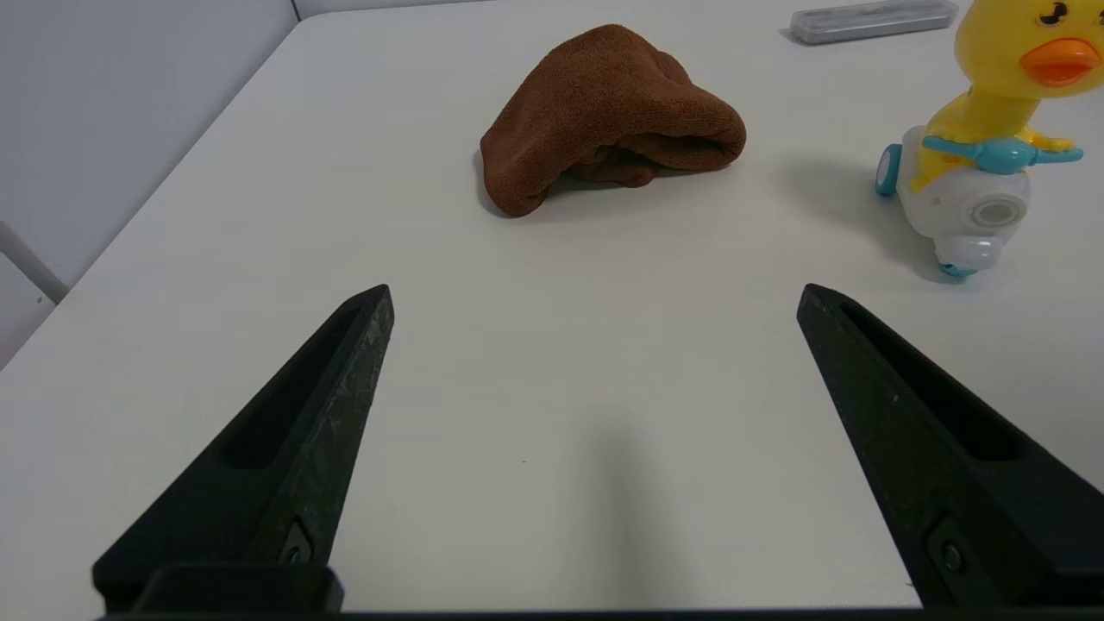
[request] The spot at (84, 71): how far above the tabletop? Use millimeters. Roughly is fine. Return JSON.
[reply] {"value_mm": 69}
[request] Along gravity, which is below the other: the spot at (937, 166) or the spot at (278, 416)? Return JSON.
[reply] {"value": "spot at (937, 166)"}
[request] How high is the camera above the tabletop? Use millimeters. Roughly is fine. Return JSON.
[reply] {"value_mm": 174}
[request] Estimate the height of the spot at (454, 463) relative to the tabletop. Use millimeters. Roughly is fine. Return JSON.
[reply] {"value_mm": 0}
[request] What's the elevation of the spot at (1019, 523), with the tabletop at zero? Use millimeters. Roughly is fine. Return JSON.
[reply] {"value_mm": 106}
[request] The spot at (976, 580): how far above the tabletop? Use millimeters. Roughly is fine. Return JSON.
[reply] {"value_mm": 95}
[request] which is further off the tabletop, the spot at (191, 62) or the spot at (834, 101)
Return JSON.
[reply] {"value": "spot at (191, 62)"}
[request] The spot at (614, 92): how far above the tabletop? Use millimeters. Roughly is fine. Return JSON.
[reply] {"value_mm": 56}
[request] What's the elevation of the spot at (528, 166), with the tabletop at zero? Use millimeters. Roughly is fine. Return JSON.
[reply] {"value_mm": 29}
